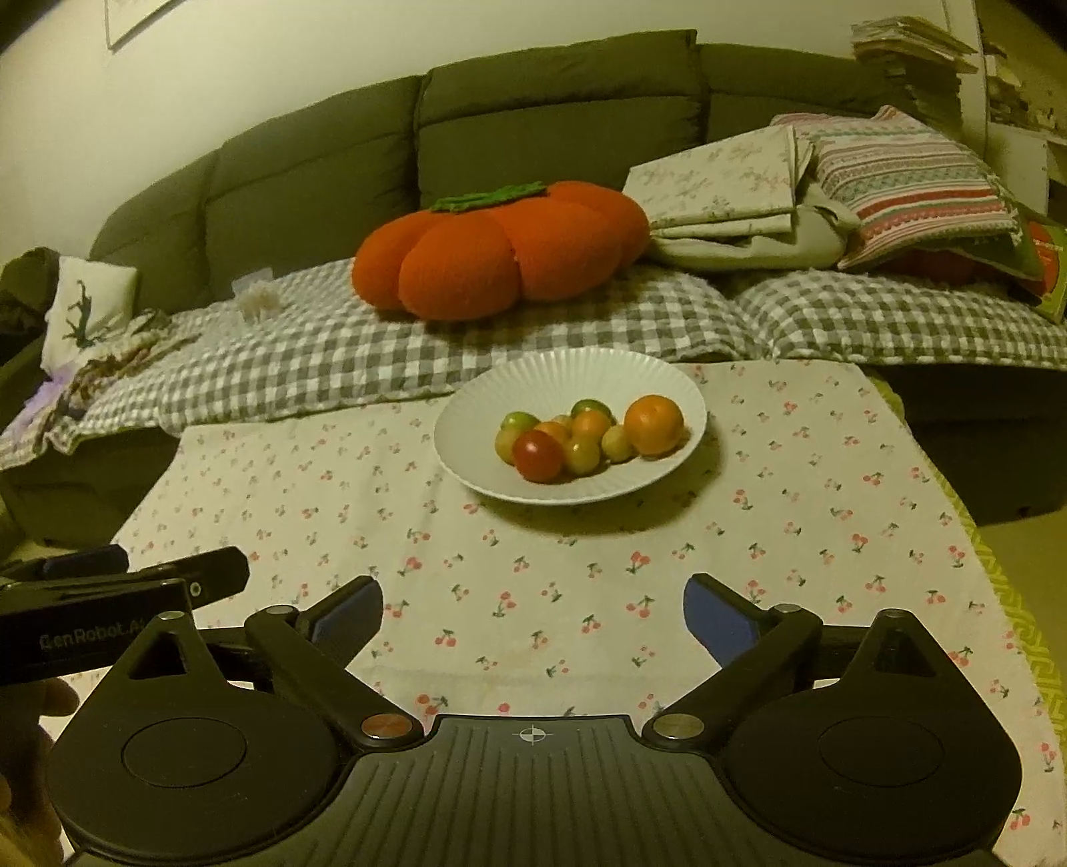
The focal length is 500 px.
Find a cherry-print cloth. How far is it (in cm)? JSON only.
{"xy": [805, 498], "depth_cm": 31.8}
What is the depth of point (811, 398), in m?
0.398
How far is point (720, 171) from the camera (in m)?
0.587
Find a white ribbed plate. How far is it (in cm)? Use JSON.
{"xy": [542, 383], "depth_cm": 45.2}
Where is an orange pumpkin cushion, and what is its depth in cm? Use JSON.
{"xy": [461, 260], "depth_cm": 45.5}
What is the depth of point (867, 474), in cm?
31.8
